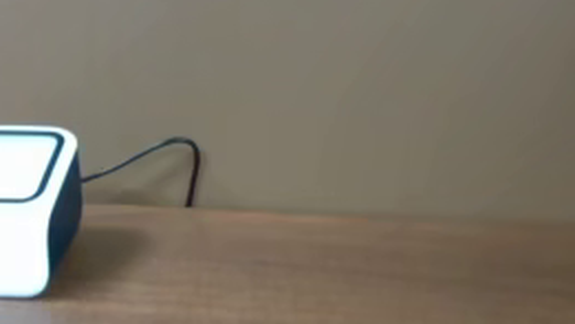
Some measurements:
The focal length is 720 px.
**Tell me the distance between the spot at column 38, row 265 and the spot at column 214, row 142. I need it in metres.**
0.198

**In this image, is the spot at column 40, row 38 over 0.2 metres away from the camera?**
yes

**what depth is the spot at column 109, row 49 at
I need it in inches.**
23.6

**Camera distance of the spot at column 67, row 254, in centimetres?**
54.8

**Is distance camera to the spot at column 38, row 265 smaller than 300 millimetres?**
no

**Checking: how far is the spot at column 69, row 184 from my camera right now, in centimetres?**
52.1

